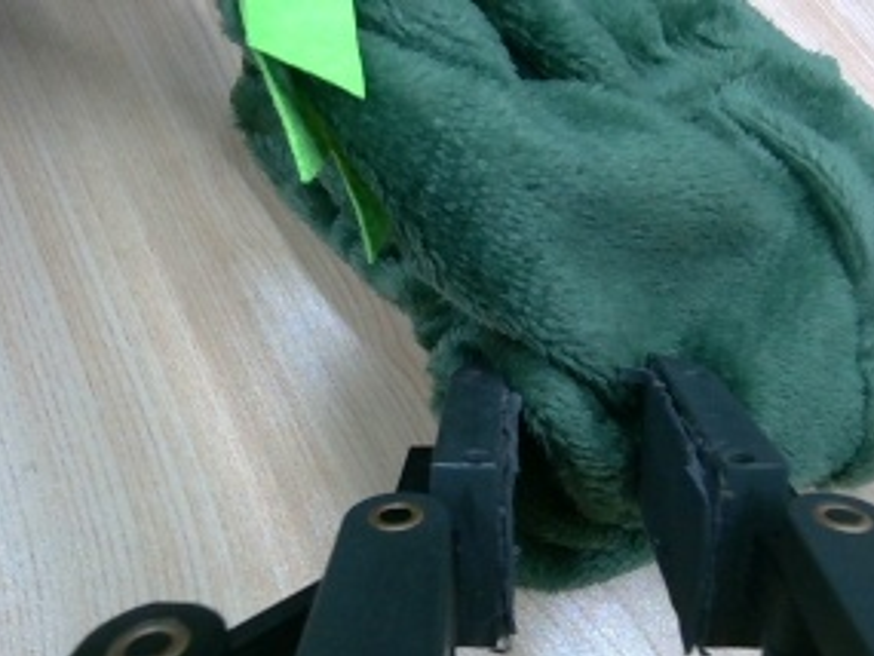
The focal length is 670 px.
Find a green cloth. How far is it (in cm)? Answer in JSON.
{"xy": [636, 173], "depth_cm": 10.7}
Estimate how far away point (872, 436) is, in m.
0.112
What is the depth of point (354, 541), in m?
0.065
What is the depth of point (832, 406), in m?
0.112
